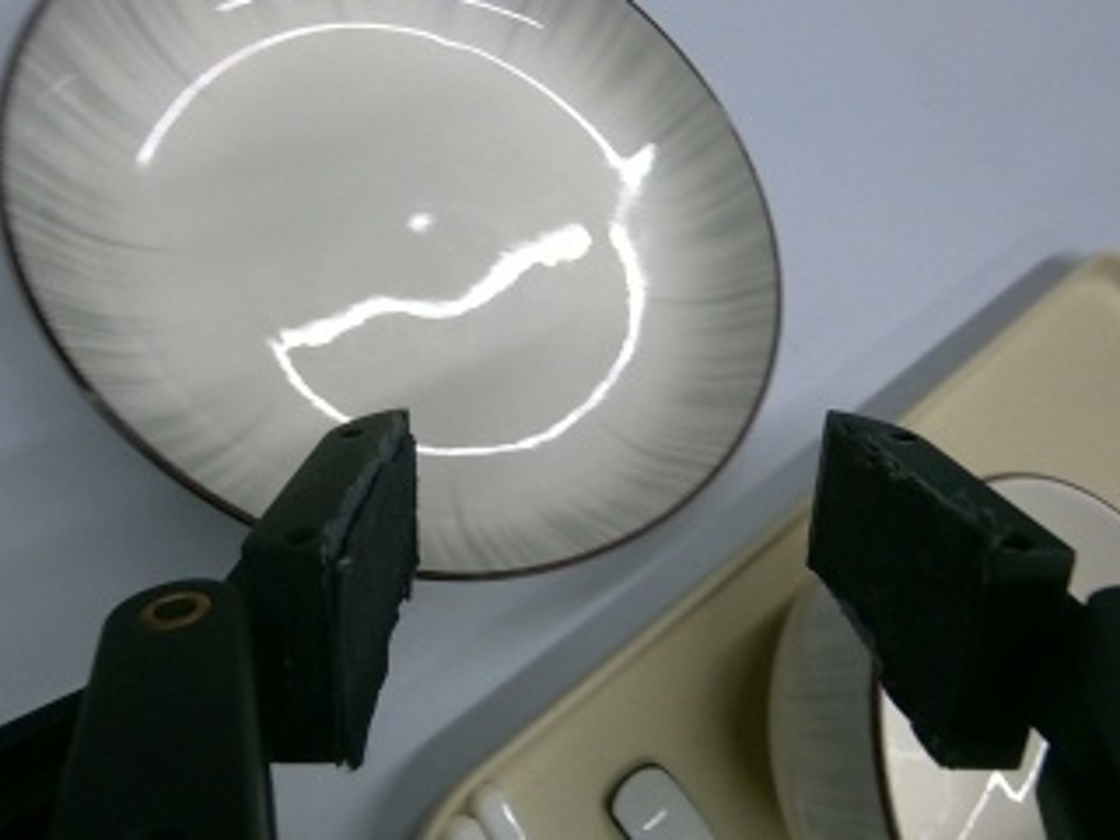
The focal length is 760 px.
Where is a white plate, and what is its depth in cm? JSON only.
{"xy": [386, 264], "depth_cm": 19.1}
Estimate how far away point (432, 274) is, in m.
0.195
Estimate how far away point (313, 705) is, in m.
0.070
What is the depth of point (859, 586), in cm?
9.3
